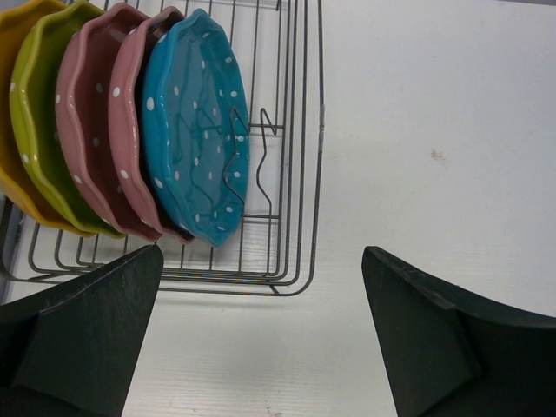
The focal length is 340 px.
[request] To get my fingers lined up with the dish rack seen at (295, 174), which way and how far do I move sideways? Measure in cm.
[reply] right by 3.0cm
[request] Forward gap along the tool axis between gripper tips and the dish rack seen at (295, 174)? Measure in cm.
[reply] approximately 21.3cm
